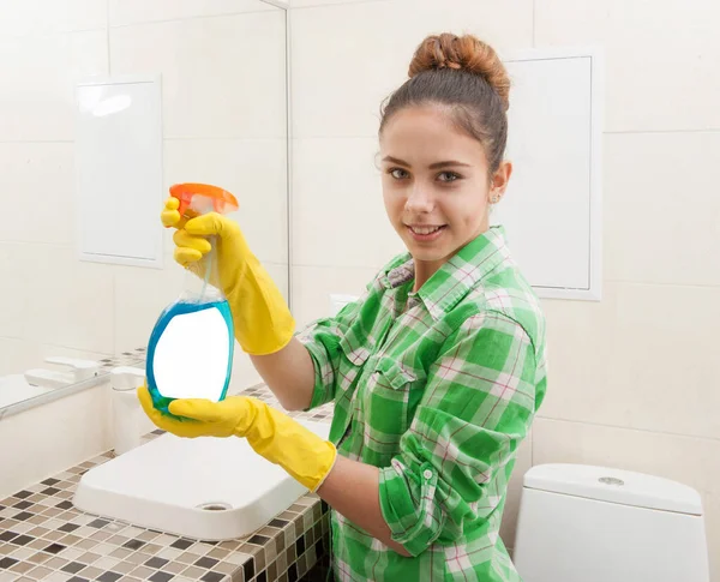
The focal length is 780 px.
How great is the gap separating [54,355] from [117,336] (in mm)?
153

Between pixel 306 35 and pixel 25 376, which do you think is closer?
pixel 25 376

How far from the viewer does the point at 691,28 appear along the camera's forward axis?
159 centimetres

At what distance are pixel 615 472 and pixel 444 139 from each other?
3.32 feet

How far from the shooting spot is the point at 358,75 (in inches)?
74.9

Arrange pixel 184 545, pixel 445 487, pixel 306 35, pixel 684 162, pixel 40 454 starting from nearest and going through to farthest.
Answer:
pixel 445 487, pixel 184 545, pixel 40 454, pixel 684 162, pixel 306 35

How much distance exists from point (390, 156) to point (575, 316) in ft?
2.84

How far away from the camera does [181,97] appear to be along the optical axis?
5.47 feet

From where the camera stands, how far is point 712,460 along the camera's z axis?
1.68m

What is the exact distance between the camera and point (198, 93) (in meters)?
1.72

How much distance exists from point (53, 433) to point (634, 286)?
1215 mm

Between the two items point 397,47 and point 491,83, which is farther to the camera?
point 397,47

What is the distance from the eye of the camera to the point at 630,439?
1.74 m

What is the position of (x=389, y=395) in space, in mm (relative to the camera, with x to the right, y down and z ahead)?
(39, 139, 1037)

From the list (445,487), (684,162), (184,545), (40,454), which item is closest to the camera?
(445,487)

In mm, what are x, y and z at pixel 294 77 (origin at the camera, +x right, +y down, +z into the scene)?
(-168, -547, 1991)

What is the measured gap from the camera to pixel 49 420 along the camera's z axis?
4.55 feet

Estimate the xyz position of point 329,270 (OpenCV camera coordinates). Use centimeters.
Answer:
(-8, -5, 201)

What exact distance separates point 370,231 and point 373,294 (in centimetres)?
72

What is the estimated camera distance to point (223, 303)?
997mm

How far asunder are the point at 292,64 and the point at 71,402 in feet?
3.38

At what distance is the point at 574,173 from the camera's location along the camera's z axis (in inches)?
67.2

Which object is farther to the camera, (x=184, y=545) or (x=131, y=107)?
(x=131, y=107)
